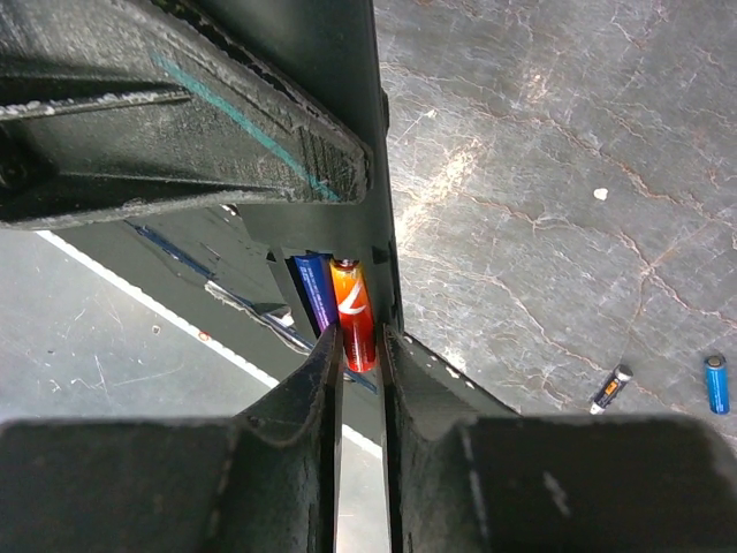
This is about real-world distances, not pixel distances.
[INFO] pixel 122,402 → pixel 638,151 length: 0.476 metres
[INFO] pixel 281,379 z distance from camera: 0.370 metres
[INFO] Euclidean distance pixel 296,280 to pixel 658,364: 0.266 metres
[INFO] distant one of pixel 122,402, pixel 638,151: pixel 122,402
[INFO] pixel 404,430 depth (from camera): 0.069 metres
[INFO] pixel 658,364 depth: 0.286 metres
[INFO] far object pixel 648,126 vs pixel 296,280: pixel 648,126
